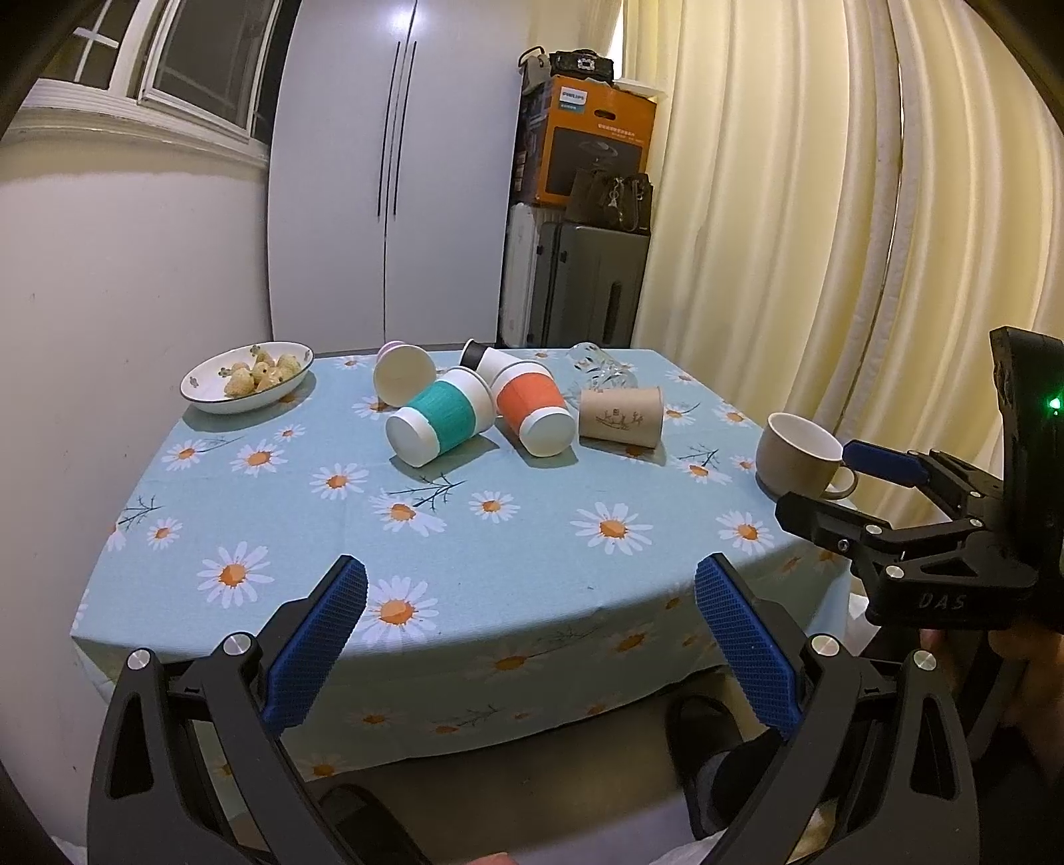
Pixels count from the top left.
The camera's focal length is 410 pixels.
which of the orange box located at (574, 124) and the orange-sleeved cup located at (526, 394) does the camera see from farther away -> The orange box.
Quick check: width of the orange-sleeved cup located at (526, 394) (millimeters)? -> 61 millimeters.
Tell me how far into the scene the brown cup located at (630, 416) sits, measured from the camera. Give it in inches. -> 16.4 inches.
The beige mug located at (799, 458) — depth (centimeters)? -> 34.9 centimeters.
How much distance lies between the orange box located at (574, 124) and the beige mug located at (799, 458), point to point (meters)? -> 1.409 meters.
